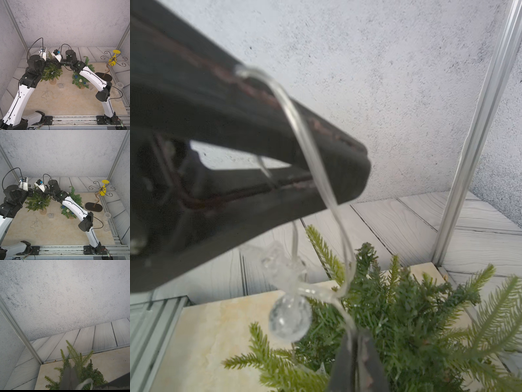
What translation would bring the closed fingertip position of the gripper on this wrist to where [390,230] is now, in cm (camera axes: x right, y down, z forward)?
(16.4, 3.2, 48.3)

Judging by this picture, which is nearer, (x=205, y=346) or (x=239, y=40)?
(x=239, y=40)

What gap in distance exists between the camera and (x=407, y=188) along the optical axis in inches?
20.86

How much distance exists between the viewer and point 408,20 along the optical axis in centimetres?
37.4

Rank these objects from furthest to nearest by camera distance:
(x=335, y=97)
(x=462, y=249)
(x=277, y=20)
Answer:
(x=462, y=249) > (x=335, y=97) > (x=277, y=20)

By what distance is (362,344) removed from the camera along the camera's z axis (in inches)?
3.09

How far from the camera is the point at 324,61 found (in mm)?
387

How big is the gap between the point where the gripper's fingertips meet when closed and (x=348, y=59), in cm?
40.7

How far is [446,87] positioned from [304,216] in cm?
48.5

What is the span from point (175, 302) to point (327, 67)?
597 millimetres

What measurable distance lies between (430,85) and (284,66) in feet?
0.919

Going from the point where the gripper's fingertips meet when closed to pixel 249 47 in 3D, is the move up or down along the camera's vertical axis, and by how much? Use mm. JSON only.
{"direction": "up", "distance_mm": 265}

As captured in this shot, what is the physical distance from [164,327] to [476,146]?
800 millimetres

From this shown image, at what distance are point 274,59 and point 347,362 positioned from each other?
40.8cm

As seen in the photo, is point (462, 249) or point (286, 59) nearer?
point (286, 59)

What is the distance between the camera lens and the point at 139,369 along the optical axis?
0.458m

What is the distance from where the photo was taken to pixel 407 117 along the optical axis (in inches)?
17.70

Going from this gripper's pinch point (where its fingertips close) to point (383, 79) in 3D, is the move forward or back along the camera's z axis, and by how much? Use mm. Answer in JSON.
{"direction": "forward", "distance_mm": 320}

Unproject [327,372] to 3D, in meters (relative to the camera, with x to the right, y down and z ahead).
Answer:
(0.002, 0.133, 0.171)

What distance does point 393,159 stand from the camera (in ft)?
1.605

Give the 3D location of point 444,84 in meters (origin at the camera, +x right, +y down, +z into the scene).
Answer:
(0.244, -0.211, 0.429)

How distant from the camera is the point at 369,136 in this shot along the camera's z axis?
1.504 feet

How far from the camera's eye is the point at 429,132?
47.2 centimetres

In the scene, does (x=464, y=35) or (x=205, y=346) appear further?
(x=205, y=346)

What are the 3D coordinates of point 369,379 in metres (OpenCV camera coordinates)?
(0.014, 0.052, 0.063)

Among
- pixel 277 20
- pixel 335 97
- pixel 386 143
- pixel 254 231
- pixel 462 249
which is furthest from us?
pixel 462 249

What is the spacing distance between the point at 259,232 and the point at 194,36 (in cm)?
4.6
